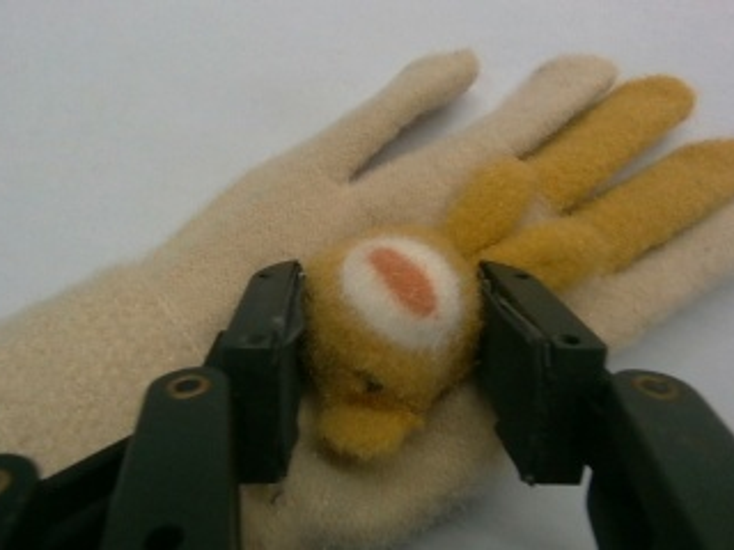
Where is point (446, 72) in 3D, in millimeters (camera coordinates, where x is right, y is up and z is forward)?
(22, 57, 141)

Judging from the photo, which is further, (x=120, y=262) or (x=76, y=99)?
(x=76, y=99)

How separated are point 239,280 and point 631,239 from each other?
3.28 inches

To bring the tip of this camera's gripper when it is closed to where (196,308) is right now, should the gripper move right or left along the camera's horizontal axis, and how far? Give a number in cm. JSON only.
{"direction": "left", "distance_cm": 3.7}

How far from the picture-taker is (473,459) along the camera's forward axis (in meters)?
0.088

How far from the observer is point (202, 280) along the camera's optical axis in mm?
98

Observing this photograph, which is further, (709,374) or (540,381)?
(709,374)

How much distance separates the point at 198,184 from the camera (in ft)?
0.451

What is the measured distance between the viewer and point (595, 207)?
0.380 ft

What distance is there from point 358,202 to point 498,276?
37 mm

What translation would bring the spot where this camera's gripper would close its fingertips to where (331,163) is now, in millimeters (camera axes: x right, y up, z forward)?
(-13, 33, 7)

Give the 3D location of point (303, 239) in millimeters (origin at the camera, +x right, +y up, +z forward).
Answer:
(-14, 8, 106)

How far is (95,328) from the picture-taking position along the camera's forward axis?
0.303 feet

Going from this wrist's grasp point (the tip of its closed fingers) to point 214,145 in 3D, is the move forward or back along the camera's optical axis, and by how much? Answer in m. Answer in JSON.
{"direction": "forward", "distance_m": 0.032}

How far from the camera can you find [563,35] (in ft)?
0.585

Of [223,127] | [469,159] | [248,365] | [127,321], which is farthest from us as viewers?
[223,127]

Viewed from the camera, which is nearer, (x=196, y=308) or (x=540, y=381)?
(x=540, y=381)

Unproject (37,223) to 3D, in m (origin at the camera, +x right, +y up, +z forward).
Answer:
(-0.087, 0.014, 0.128)

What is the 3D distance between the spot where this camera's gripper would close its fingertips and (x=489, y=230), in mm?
28

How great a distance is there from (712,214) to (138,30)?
7.13 inches

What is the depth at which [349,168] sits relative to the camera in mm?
123

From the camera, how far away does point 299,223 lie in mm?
109

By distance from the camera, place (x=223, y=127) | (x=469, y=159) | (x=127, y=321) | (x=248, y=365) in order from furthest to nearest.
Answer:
(x=223, y=127), (x=469, y=159), (x=127, y=321), (x=248, y=365)

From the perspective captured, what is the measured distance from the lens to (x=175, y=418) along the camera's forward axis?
0.204ft

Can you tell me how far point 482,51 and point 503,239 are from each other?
9.5 centimetres

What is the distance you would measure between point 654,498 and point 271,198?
0.287 feet
